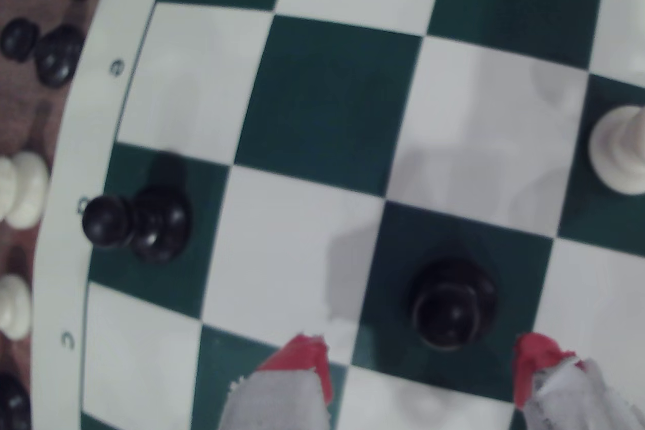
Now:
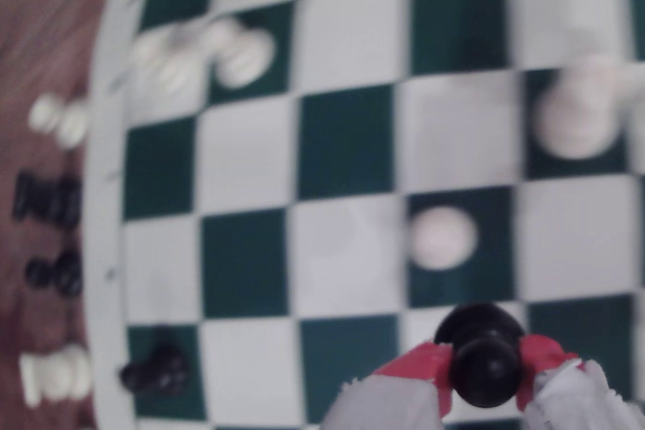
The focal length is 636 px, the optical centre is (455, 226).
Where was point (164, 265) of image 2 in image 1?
[203, 69]
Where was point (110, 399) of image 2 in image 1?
[59, 242]
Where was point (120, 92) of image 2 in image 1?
out of view
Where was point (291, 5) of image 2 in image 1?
out of view
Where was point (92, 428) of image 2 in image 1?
[24, 277]
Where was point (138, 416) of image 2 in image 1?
[91, 280]
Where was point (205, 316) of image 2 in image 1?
[241, 159]
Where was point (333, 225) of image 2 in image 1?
[490, 82]
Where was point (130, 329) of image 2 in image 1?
[119, 148]
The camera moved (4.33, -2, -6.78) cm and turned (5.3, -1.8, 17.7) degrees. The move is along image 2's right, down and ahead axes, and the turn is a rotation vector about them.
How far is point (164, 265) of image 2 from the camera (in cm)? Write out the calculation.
Match in image 1: (203, 69)
Lens distortion: too large to triangulate
Depth by eye ≈ 20.8 cm
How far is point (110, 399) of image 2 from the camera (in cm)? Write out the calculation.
Match in image 1: (59, 242)
Lens distortion: too large to triangulate
Depth by eye ≈ 20.8 cm
